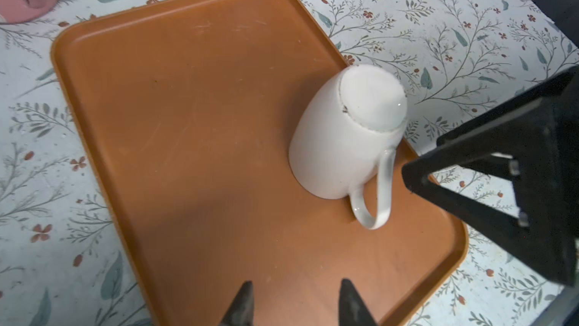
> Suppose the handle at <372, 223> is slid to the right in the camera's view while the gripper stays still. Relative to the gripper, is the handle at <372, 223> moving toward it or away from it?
away from it
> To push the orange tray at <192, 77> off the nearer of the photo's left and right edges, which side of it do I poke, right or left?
right
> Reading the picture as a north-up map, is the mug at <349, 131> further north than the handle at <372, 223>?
yes
